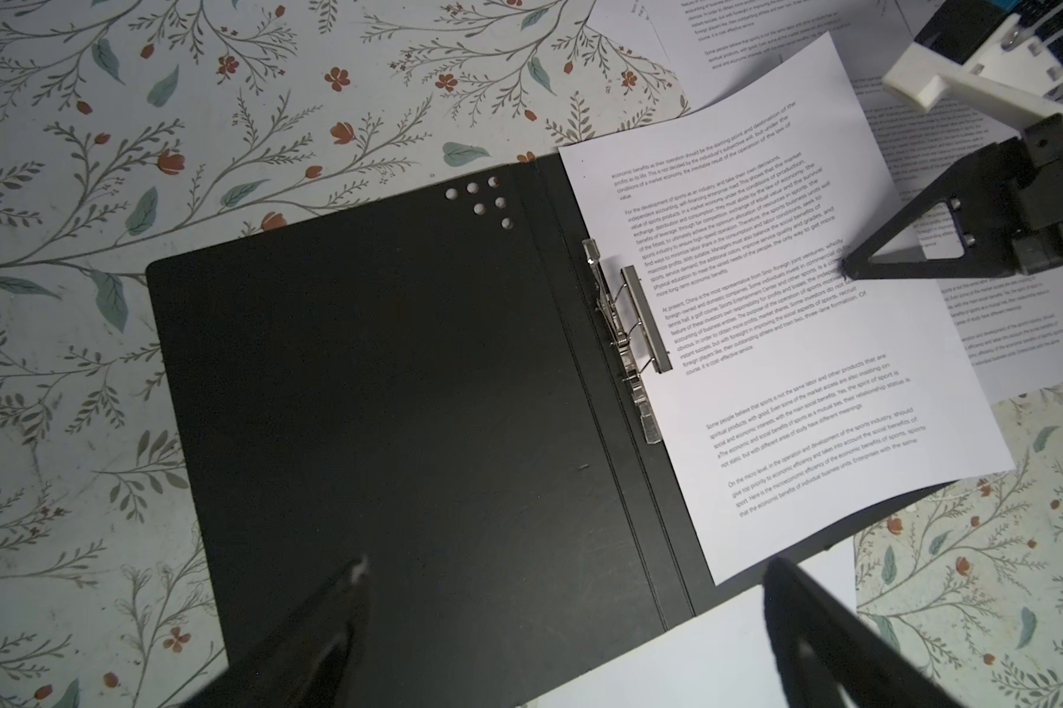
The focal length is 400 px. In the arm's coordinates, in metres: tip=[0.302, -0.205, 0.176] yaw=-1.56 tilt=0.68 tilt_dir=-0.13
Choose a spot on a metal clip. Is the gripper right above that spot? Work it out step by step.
Metal clip: at (631, 320)
Spot straight below the gripper: (534, 496)
Error right in the image ≈ 0.066 m
Error up in the image ≈ 0.108 m
Image right, in the arm's axes = (cos(yaw), sin(yaw)) = (cos(-1.56), sin(-1.56)) = (0.011, -1.000)
Image up, in the arm's axes = (-sin(yaw), cos(yaw)) = (1.000, 0.011)
Move = error right * image right + error up * image up = 0.066 * (0.011, -1.000) + 0.108 * (1.000, 0.011) = (0.109, -0.065) m
Target = tip + move = (0.302, -0.205) + (0.109, -0.065) = (0.411, -0.270) m
Length of the move = sqrt(0.109^2 + (-0.065)^2) = 0.127 m
Lined up (within 0.02 m)? 0.127 >= 0.02, so no
